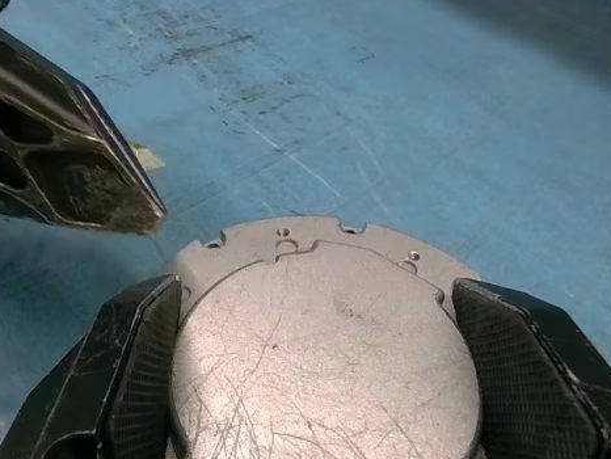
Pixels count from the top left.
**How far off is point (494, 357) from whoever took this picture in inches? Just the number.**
3.6

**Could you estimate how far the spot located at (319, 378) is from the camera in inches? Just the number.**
3.5

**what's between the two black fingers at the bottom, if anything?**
A round, silvery metal part with a notched rim sits between them.

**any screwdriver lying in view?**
No, there's no screwdriver in view.

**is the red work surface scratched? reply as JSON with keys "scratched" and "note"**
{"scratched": true, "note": "the surface is blue, not red"}

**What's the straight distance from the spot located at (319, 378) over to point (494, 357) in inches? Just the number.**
1.2

